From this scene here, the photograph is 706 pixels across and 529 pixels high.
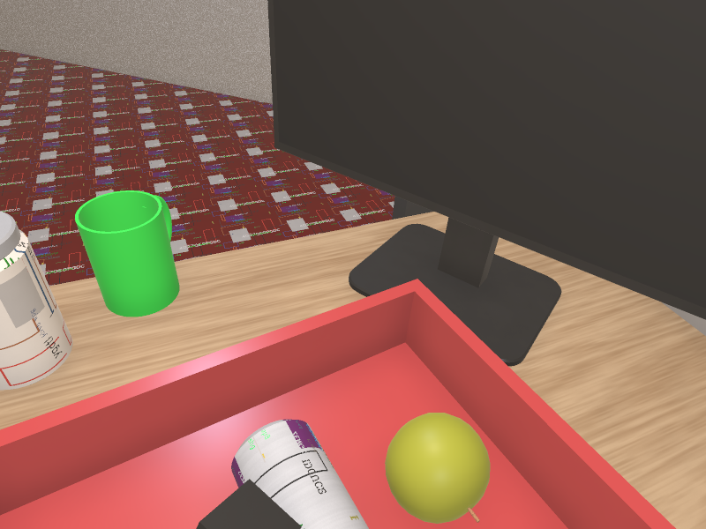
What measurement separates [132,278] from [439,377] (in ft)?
1.055

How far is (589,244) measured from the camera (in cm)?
45.7

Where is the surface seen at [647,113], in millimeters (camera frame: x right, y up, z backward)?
(231, 119, -378)

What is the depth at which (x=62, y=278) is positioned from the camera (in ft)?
5.138

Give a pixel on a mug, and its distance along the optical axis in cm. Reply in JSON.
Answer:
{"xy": [131, 253], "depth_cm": 47.1}

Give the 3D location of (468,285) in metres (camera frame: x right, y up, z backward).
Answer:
(0.138, -0.025, -0.576)

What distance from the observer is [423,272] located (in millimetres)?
589

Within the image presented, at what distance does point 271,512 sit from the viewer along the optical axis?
28.3 cm

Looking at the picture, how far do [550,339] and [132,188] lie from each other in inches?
75.92

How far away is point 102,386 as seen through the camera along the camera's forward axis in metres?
0.447

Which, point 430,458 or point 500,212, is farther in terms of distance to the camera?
point 500,212

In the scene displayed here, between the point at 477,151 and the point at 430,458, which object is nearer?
the point at 430,458

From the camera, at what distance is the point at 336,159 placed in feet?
1.948

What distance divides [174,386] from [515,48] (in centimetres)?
39.4

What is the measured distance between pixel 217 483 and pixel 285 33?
1.532ft

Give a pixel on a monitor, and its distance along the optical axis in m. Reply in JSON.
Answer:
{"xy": [509, 142], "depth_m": 0.454}

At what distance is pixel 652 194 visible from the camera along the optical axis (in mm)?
404

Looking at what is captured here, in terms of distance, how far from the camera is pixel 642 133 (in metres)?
0.386

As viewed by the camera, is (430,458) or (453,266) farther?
(453,266)
